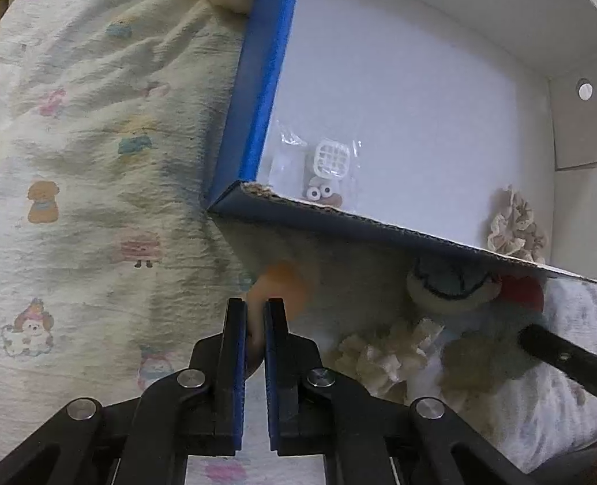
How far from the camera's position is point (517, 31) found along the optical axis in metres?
0.243

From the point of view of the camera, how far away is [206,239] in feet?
0.605

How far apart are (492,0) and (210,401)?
0.335 metres

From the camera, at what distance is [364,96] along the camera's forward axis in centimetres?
22.6

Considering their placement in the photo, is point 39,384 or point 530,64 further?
point 530,64

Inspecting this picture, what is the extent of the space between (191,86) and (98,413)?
0.640 ft

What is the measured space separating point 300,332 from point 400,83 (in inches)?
7.32

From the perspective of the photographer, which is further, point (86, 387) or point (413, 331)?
point (413, 331)

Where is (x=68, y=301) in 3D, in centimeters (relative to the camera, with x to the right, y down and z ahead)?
(-11.4, 3.2, 15.1)

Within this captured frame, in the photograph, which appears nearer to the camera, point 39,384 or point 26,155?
point 39,384

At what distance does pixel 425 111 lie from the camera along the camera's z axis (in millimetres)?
242

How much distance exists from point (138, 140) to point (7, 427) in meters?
0.177

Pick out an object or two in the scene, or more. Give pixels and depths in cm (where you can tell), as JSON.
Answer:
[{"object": "patterned bedspread", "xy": [73, 146], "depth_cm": 16.7}, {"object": "blue cardboard box", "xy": [258, 71]}]

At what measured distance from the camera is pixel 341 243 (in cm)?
21.5

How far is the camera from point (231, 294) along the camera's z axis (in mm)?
183

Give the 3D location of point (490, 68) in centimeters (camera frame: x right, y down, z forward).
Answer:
(18.6, -15.5, 26.9)

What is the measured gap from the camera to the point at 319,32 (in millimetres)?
217

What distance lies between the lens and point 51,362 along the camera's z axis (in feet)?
0.455
